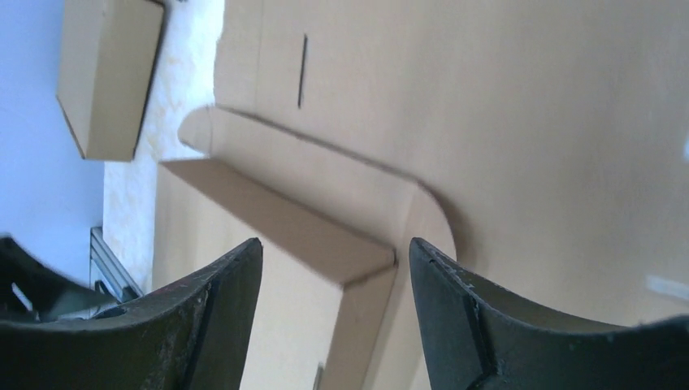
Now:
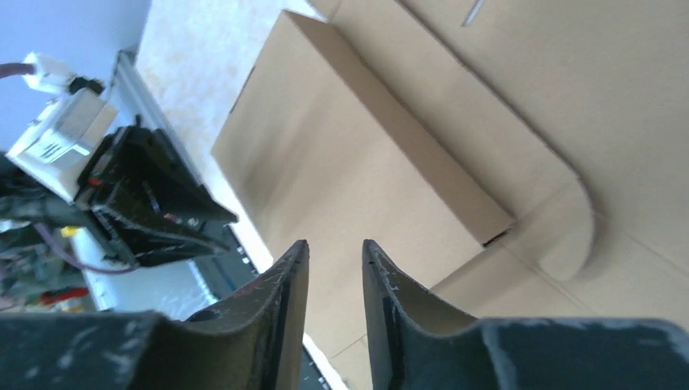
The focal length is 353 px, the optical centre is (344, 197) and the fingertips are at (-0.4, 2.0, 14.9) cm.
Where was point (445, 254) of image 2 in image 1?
[319, 314]
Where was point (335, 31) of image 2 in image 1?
[214, 161]
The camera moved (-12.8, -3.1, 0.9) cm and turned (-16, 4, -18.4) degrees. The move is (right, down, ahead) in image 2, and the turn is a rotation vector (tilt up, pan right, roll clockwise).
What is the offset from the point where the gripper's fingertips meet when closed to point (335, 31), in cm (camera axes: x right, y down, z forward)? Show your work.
Same point in image 1: (214, 161)
Lens distortion: small
Corrected for the turn = (214, 161) rotated by (16, -4, 18.4) degrees = (210, 5)
Shift in x = 210 − 335 = -125 px
Pixels from centre = 210 − 344 = -134 px
Depth = (focal length × move right − pixels from centre × move ahead) / shift = (353 × (-12.8) − (-134) × 0.9) / (-125) = (-4518.4 − (-120.6)) / (-125) = -4397.8 / (-125) = 35.2 cm
Right of the camera ≈ -1.0 cm
Down from the camera ≈ -16.7 cm
Offset = (right, down, depth) − fingertips = (-1.0, -16.7, 35.2) − (-0.4, 2.0, 14.9) = (-0.6, -18.7, 20.3) cm
Would the fingertips close on that exact spot? no
